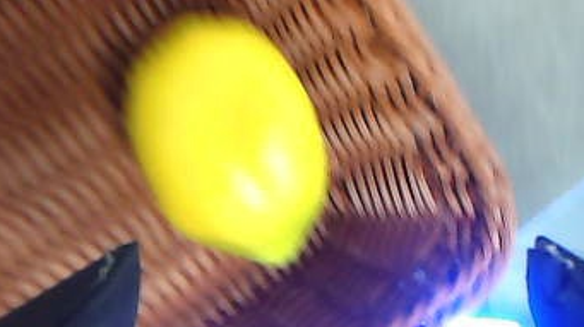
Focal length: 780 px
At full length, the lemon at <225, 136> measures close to 8.4 cm.
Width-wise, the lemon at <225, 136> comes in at 5.4 cm.
